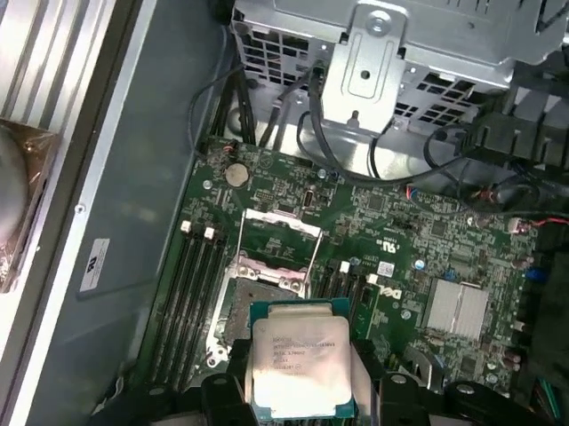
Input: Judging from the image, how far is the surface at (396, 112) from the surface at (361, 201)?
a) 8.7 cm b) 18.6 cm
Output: a)
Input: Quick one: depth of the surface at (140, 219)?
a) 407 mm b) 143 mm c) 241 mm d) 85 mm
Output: c)
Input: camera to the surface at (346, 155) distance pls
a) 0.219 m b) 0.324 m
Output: b)
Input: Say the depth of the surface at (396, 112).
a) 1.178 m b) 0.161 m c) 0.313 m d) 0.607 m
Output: c)
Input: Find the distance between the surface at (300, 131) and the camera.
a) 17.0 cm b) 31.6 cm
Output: b)
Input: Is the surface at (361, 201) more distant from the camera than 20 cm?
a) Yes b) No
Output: a)
